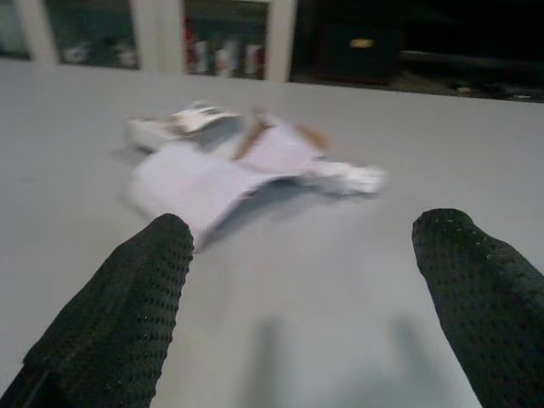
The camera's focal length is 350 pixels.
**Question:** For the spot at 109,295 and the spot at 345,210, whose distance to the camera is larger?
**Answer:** The spot at 345,210

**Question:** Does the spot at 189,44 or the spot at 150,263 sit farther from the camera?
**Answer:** The spot at 189,44

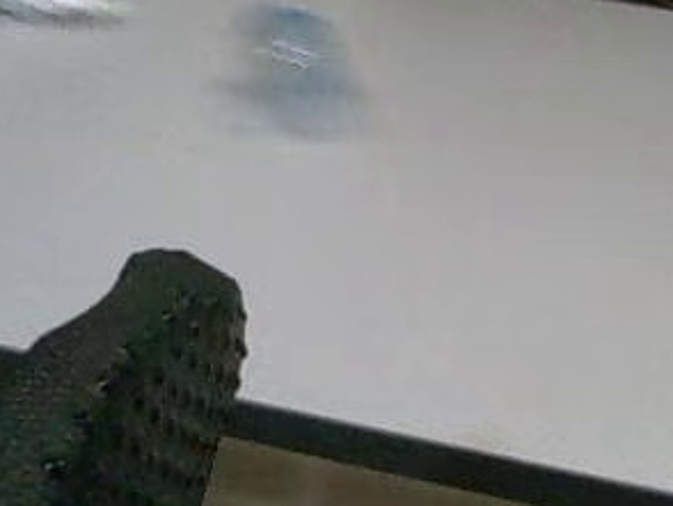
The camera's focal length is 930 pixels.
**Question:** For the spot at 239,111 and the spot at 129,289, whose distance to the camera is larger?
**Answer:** The spot at 239,111

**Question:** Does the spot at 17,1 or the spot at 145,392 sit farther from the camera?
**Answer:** The spot at 17,1

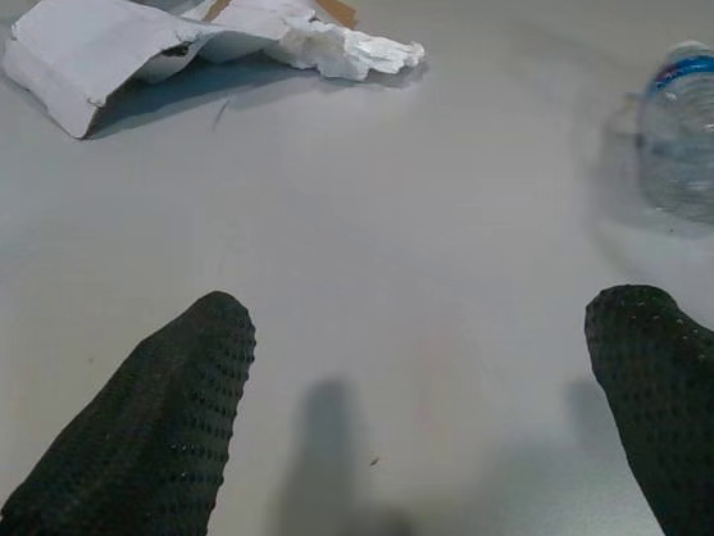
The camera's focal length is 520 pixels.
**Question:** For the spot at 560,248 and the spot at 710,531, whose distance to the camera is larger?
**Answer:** The spot at 560,248

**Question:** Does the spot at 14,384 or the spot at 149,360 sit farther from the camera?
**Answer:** The spot at 14,384

